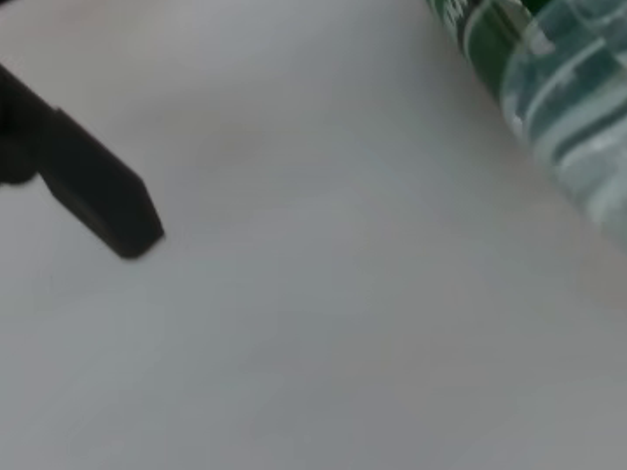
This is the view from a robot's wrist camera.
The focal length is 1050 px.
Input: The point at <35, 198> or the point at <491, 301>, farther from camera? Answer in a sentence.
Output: That would be the point at <35, 198>.
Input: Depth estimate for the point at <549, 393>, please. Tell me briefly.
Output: 25cm.
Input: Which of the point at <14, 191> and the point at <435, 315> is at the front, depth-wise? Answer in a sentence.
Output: It's the point at <435, 315>.
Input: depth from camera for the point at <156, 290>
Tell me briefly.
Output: Maybe 28cm.
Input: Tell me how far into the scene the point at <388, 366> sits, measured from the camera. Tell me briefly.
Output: 26cm.
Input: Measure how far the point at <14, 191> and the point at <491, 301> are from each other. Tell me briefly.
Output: Straight line: 14cm.
